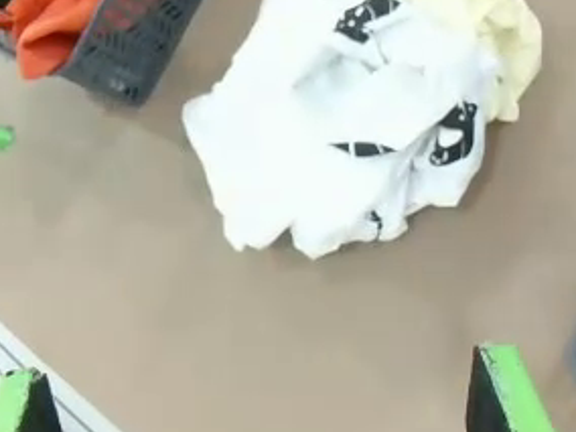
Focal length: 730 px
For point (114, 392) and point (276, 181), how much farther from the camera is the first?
0.124 m
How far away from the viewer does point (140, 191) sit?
0.682 m
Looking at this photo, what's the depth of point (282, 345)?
0.600 m
